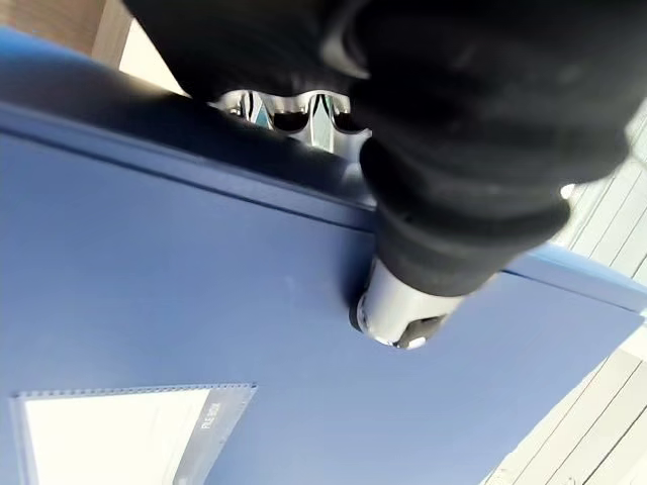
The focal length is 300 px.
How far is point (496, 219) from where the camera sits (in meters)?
0.060

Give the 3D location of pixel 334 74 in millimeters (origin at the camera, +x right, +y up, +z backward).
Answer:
(0, 36, -63)

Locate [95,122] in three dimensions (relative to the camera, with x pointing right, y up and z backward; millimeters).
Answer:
(-54, 29, -71)

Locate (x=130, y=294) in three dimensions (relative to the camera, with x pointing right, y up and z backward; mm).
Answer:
(-61, -13, -94)

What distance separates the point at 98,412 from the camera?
0.116 m

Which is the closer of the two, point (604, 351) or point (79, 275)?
point (79, 275)

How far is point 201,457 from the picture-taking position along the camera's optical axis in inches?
5.54

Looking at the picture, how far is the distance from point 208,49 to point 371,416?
0.171 m

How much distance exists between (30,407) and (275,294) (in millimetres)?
96

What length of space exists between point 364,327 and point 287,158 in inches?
2.49

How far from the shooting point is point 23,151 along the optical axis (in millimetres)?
67

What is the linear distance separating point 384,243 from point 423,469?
0.214 meters

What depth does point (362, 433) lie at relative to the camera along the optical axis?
0.172 meters

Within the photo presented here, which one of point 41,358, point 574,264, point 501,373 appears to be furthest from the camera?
point 501,373

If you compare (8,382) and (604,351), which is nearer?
(8,382)

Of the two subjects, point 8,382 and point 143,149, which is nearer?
point 143,149

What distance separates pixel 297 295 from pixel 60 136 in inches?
2.92

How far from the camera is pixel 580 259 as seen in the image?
156 mm

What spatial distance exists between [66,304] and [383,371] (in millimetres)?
122

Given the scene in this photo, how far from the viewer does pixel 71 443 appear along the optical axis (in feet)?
0.399

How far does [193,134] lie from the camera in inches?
3.33

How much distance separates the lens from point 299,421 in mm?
149

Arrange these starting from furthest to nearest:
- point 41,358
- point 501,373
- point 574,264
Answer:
point 501,373, point 574,264, point 41,358
